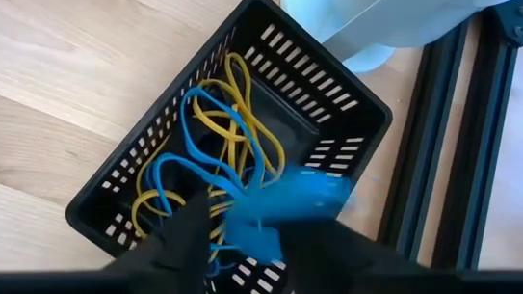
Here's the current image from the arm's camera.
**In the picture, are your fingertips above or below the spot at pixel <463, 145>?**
below

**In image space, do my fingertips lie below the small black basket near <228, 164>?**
yes

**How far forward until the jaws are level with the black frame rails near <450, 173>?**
14.4 centimetres

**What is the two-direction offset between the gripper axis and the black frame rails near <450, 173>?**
18.6 centimetres right; 5.3 centimetres down

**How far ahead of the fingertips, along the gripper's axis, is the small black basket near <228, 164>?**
6.9 centimetres

